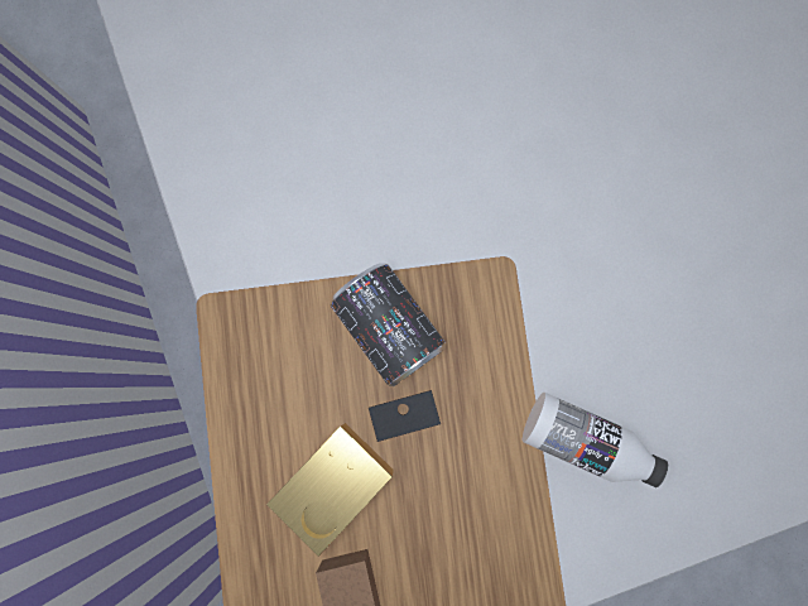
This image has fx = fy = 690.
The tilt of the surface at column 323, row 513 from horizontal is 0°.
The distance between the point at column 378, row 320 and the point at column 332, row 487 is 17.0 centimeters.
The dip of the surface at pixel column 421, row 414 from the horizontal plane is 0°.
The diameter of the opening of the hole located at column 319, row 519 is 3.6 centimeters.
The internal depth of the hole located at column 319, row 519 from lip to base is 1.8 centimeters.
